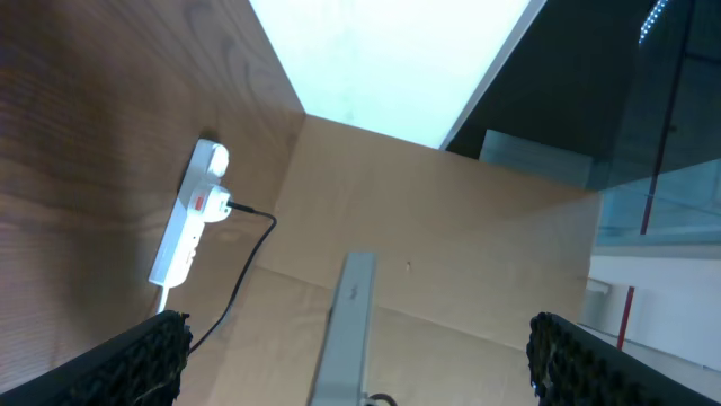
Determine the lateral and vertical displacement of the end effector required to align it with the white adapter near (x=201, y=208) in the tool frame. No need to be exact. 212 mm to the left / 144 mm down
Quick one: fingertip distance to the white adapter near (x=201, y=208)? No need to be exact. 437 mm
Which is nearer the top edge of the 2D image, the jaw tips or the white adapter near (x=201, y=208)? the white adapter near (x=201, y=208)
